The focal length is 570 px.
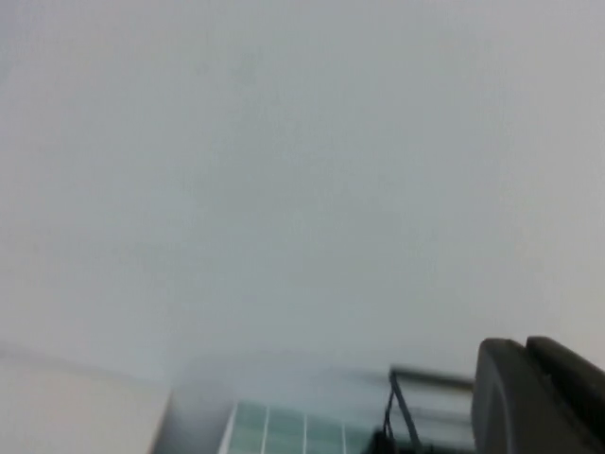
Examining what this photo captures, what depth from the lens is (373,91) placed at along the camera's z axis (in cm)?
56.0

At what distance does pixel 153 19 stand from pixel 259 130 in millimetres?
144

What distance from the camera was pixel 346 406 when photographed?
71.4 cm

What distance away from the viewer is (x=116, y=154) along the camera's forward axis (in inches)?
24.01

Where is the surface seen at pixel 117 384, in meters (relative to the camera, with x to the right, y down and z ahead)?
(-0.240, 0.196, 0.745)

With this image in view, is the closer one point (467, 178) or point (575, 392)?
point (575, 392)

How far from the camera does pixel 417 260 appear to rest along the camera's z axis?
0.624 meters

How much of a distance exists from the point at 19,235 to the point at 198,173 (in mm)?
226

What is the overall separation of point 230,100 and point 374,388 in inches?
14.89

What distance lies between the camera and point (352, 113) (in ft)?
1.871

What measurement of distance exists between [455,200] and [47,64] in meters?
0.434

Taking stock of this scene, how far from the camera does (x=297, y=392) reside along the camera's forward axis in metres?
0.712

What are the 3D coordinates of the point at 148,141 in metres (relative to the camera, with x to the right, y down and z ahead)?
(-0.162, -0.095, 0.601)

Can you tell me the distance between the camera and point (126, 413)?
2.287ft

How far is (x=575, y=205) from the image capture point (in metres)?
0.587

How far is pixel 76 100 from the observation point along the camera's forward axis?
0.592m

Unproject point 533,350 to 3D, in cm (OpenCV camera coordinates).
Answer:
(4.2, 2.2, 10.6)

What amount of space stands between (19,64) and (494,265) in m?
0.533

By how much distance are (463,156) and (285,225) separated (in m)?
0.197

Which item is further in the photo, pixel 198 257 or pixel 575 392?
pixel 198 257
